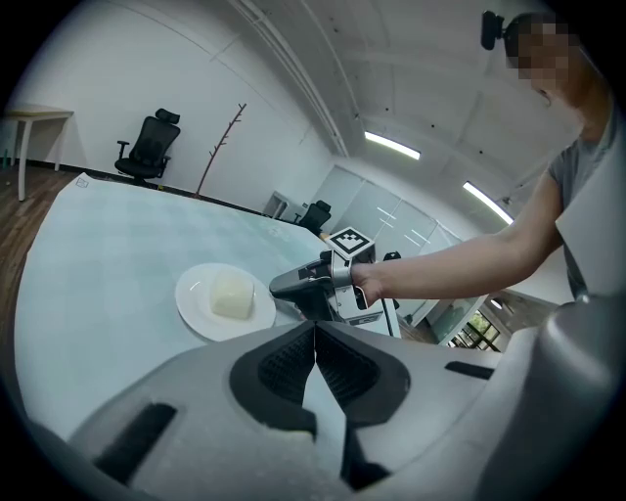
Compare the depth of the point at (253, 199) and the point at (261, 257); which is closer to the camera?
point at (261, 257)
What's the distance from my viewpoint to the point at (359, 159)? (in meters) Leave out the unit.
3.68
Is it the case that the point at (250, 190) is closer to the camera than the point at (362, 195)?
Yes
depth from camera for the point at (275, 293)
(in meters) Leave out the unit.
0.24
